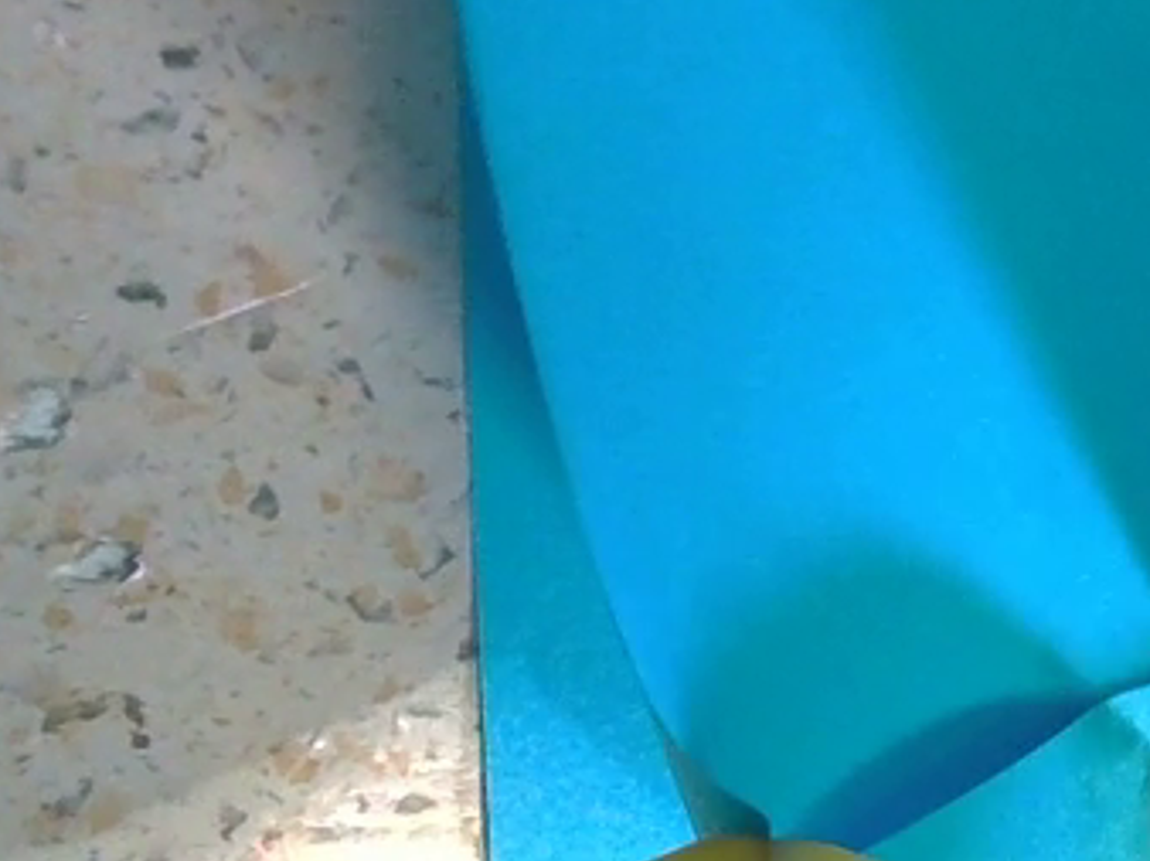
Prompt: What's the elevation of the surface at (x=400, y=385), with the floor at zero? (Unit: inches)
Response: about 0.0 inches

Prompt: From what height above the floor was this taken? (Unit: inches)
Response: about 3.8 inches

